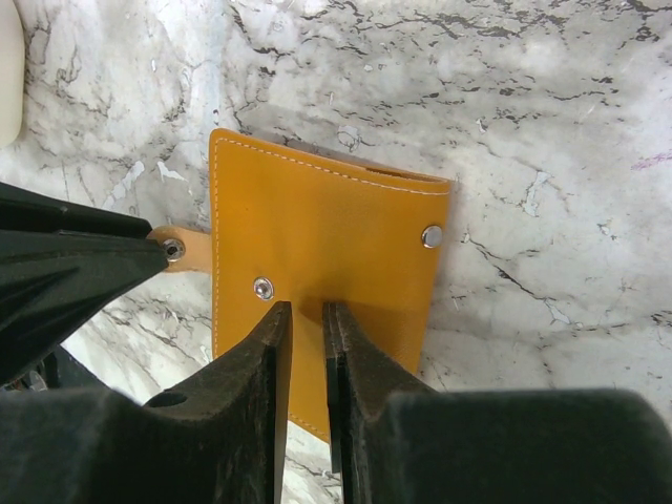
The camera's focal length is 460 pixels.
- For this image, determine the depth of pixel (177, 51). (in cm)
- Somewhere near 17.8 centimetres.
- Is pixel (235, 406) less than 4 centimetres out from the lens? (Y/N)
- N.
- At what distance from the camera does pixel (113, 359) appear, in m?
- About 0.292 metres.
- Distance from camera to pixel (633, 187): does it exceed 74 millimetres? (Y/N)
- Y.
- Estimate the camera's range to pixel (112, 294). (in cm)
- I'd estimate 18.0 centimetres.
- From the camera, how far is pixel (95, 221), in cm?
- Maybe 17.5 centimetres.
